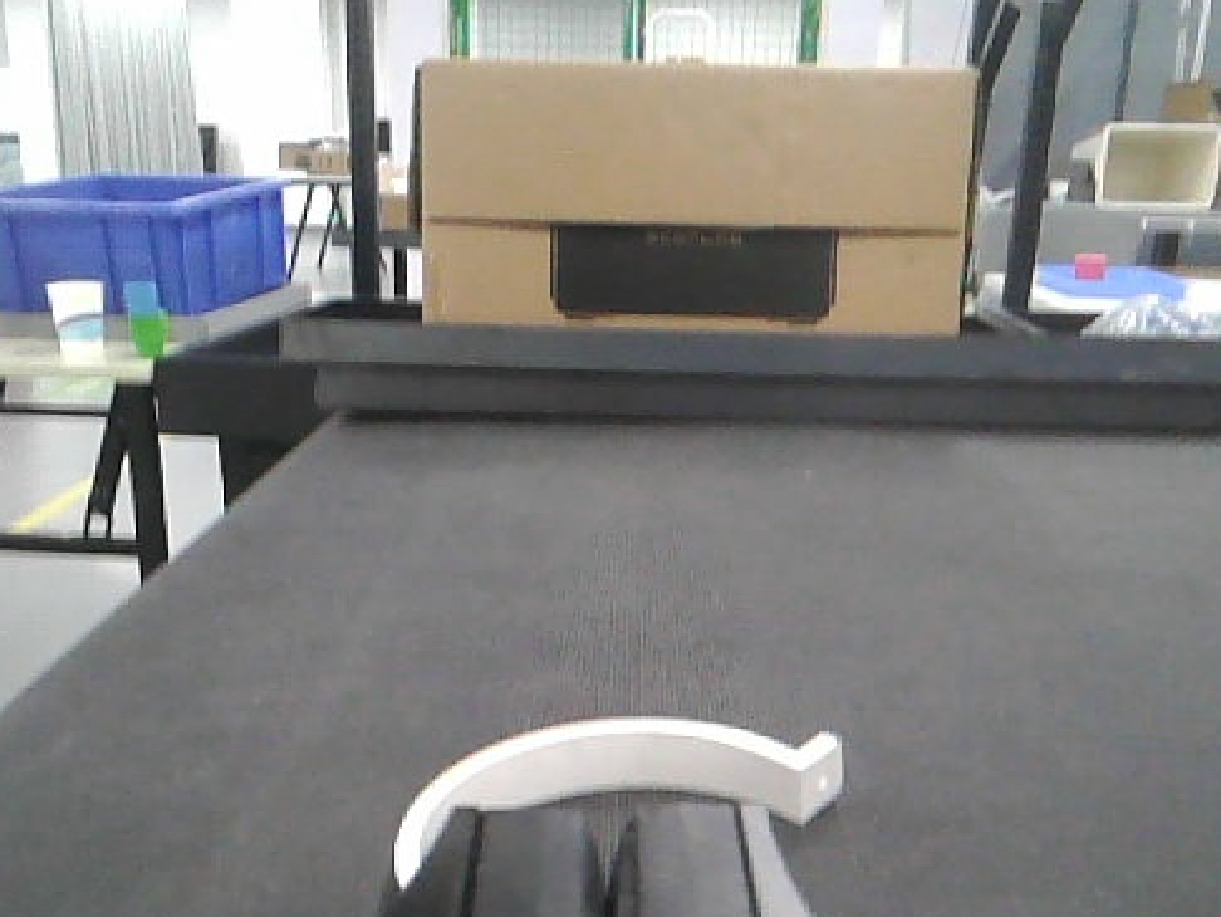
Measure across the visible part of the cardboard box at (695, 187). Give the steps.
Actual size ≈ 21.0 cm
Opposite edges: (693, 325), (697, 66)
Size in the image = √((697 − 693)² + (325 − 66)²) = 259 px
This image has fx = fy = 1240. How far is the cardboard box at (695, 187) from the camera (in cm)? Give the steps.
Depth = focal length × actual size / size in the image = 1240 × 21.0 / 259 = 100.5 cm
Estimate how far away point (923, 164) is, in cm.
102.1
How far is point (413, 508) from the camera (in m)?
0.830
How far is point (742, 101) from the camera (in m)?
1.013
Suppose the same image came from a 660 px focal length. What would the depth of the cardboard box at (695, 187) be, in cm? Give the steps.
Depth = focal length × actual size / size in the image = 660 × 21.0 / 259 = 53.5 cm
